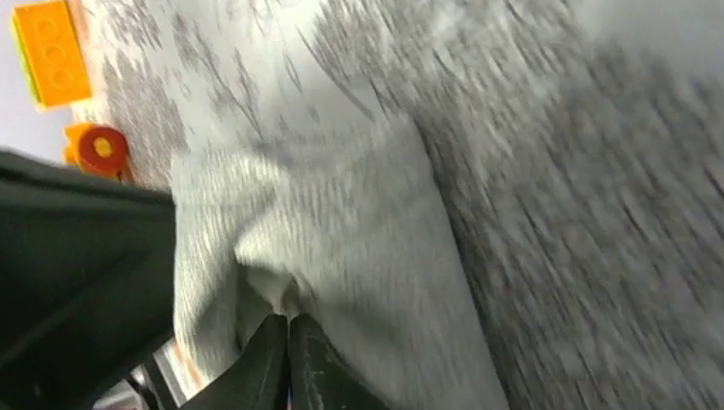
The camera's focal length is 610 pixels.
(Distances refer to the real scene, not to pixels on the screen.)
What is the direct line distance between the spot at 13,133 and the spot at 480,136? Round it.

around 57 cm

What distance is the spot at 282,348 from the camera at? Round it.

around 11 cm

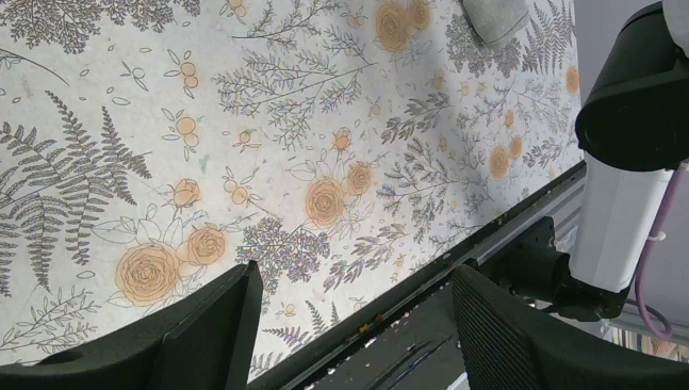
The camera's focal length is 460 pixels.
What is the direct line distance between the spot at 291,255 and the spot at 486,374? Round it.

around 27 cm

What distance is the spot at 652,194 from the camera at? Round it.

around 32 cm

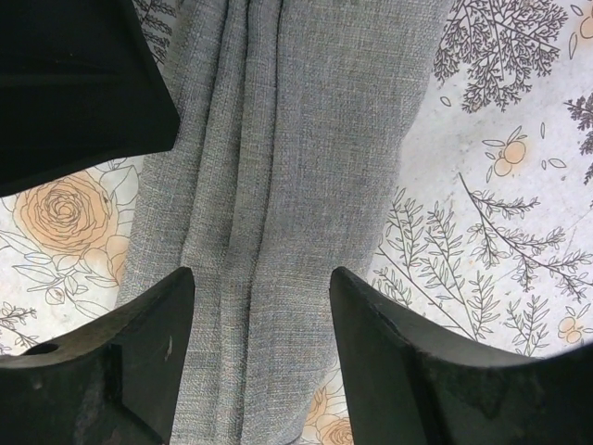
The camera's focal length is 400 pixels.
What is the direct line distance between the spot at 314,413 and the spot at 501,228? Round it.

around 13 cm

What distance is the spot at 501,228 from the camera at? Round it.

around 19 cm

